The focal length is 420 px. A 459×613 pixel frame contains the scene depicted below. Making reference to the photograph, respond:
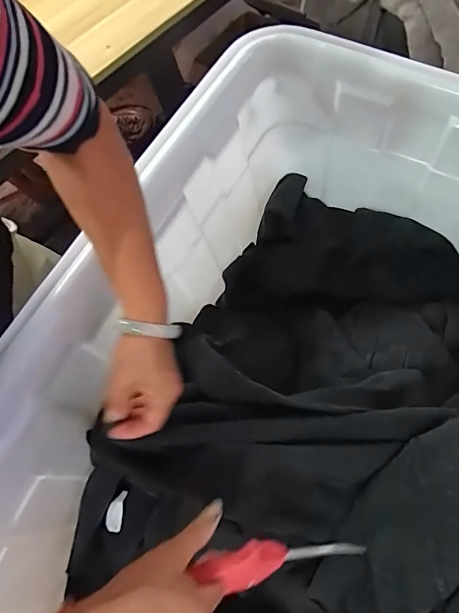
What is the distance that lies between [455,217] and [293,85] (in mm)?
360

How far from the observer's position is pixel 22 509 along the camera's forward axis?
0.549 meters

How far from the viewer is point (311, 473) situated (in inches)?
19.71

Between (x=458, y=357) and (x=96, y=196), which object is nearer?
(x=96, y=196)

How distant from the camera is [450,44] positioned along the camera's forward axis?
34.20 inches

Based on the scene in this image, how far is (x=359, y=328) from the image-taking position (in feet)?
2.277

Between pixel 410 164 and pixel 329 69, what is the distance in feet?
0.667

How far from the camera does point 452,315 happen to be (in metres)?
0.703

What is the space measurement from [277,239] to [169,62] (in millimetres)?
458

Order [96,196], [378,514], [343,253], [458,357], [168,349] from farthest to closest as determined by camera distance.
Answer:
[343,253], [458,357], [378,514], [168,349], [96,196]

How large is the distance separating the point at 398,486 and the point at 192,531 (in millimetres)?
257

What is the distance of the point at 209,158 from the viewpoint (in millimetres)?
585

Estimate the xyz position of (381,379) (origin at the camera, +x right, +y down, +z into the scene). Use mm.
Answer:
(223, 101, 586)

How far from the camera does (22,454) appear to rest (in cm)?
52.2

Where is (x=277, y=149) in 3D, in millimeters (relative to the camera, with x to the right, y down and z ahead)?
(96, -295, 755)

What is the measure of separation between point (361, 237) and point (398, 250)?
0.237 feet

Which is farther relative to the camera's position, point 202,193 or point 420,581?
point 202,193

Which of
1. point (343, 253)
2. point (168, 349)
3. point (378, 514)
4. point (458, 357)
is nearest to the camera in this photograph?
point (168, 349)

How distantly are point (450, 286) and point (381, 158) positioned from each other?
279mm

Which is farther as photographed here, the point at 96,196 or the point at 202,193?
the point at 202,193

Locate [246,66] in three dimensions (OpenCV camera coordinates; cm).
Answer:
(2.9, -33.6, 56.1)

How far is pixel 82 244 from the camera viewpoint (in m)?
0.453

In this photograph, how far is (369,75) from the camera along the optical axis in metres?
0.555
